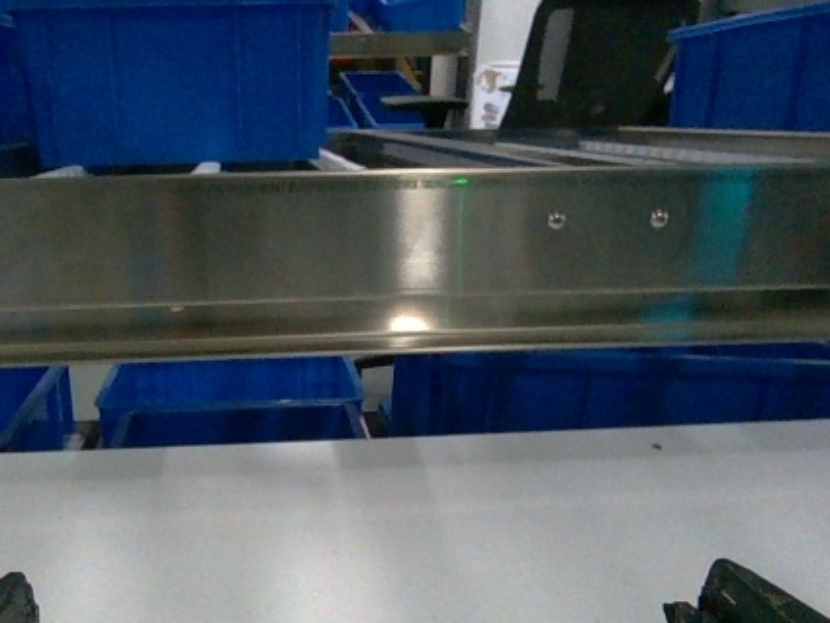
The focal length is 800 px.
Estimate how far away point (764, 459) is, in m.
0.504
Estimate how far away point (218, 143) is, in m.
0.869
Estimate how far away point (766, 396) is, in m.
0.818
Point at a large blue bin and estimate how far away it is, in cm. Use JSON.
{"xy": [145, 77], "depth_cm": 83.2}
